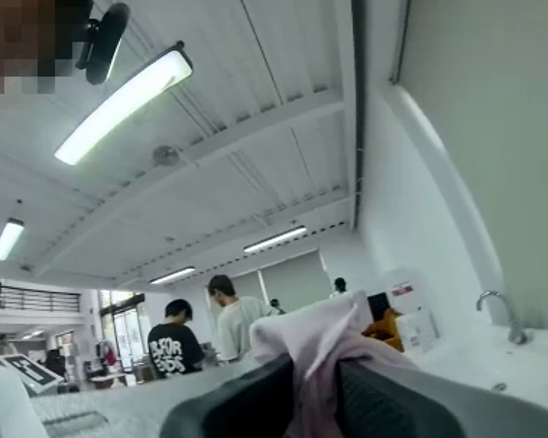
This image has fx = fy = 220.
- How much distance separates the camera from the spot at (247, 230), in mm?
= 3768
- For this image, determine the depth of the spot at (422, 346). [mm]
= 984
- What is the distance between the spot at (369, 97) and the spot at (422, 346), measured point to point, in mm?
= 1965
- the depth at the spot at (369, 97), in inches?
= 65.7
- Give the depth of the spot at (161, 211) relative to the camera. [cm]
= 288.0
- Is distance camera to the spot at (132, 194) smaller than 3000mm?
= yes
